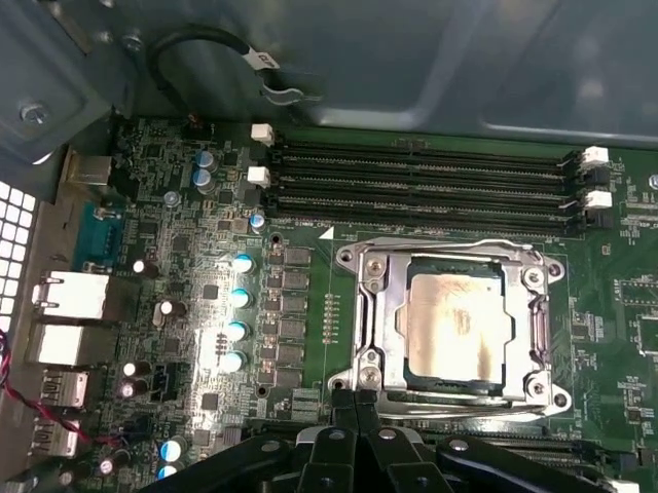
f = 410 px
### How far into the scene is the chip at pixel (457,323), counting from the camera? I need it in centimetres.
17.0 cm

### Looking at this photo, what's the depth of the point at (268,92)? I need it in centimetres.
17.5 cm

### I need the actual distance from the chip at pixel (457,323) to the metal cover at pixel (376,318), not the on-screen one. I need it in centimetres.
3.3 cm

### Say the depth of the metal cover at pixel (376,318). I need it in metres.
0.173 m

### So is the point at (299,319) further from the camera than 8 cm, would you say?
Yes

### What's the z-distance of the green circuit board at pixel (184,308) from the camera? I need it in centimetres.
17.7 cm

